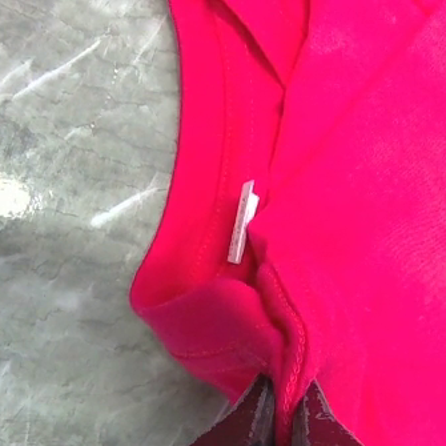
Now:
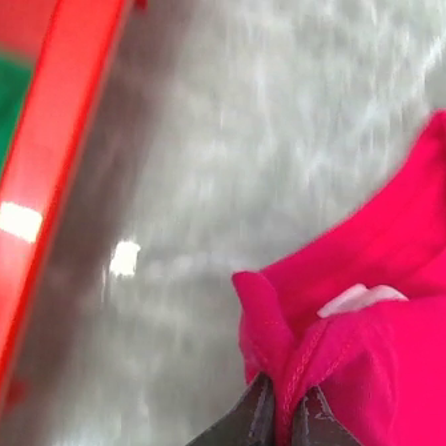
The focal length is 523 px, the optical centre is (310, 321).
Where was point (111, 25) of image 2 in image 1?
out of view
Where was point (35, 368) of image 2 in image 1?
out of view
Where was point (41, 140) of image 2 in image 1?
out of view
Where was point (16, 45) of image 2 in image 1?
out of view
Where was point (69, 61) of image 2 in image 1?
out of view
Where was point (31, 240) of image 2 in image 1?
out of view
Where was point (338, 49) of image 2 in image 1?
out of view
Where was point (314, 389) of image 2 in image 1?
on the gripper
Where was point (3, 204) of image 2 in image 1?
out of view
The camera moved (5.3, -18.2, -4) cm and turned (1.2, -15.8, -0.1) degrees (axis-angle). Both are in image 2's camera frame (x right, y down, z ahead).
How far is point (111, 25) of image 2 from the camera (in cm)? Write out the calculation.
Same point in image 1: out of view, so can't triangulate
Estimated depth ≈ 12.6 cm
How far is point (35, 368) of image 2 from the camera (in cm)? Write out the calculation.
Same point in image 1: out of view, so can't triangulate
Estimated depth ≈ 20.0 cm
